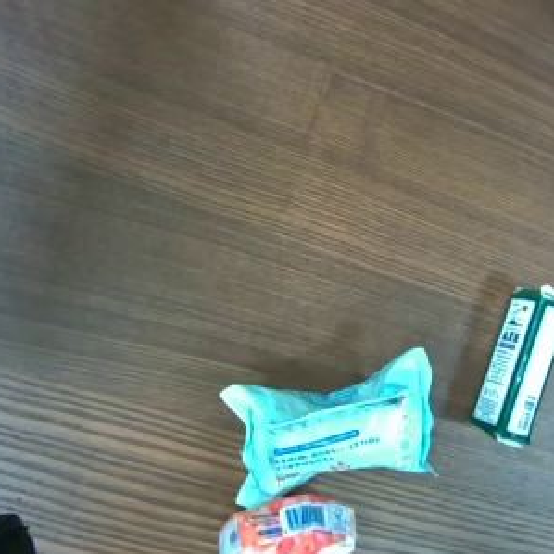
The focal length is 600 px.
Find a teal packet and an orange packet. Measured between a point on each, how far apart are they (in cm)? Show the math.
Teal packet: at (358, 427), depth ≈ 33.6 cm
Orange packet: at (291, 536), depth ≈ 33.0 cm
Offset across the image ≈ 7.0 cm
Depth offset = 33.6 - 33.0 = 0.6 cm
Distance = √(offset across the image² + depth offset²) = √(7.0² + 0.6²) = 7.0 cm
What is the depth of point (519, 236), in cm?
40.1
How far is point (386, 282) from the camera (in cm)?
37.8
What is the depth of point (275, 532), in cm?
32.7
